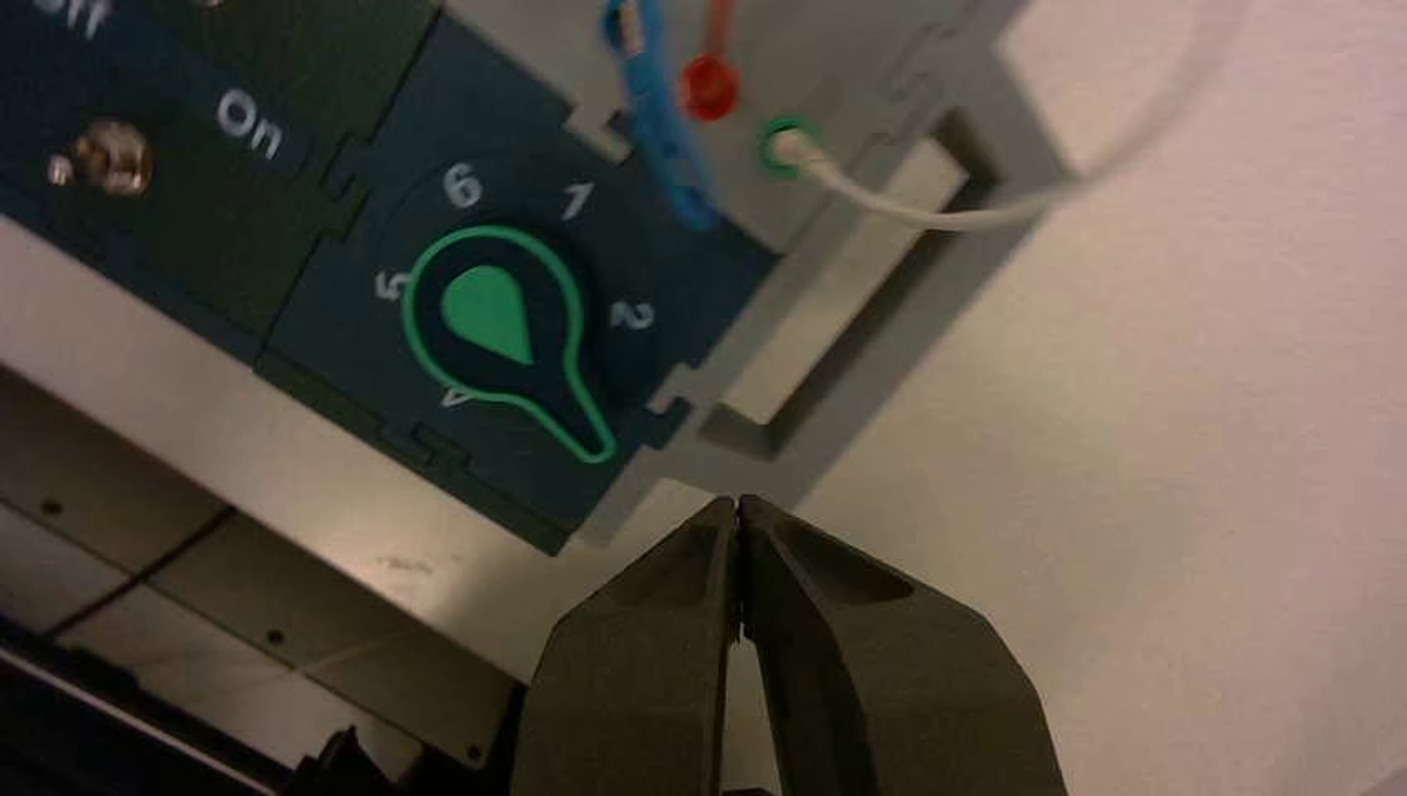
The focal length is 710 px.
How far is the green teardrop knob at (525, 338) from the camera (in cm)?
17.8
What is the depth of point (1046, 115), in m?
0.248
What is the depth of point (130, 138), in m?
0.174
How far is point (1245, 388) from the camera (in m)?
0.278
